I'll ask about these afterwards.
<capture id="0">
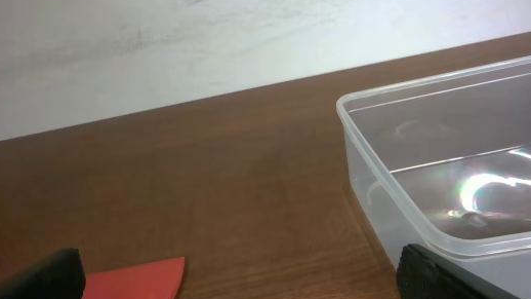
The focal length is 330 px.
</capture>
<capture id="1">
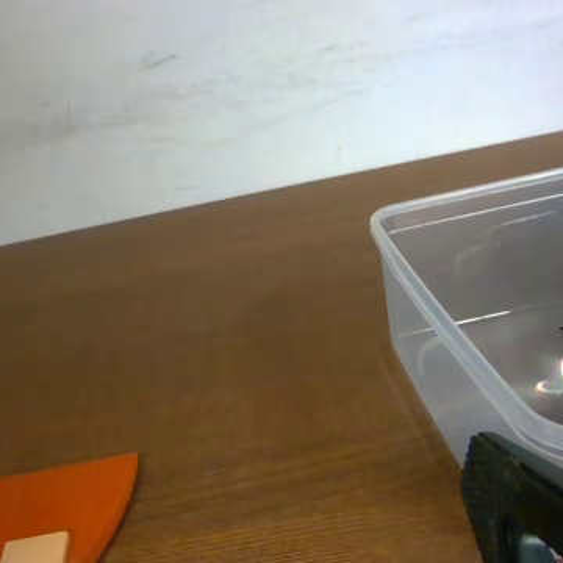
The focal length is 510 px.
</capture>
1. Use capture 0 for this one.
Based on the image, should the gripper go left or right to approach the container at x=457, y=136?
Right
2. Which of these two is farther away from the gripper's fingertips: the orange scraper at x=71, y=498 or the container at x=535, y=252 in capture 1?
The container
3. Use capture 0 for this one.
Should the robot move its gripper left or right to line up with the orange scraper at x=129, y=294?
Left
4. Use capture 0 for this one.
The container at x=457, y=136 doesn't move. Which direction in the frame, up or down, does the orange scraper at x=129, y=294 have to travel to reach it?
Up
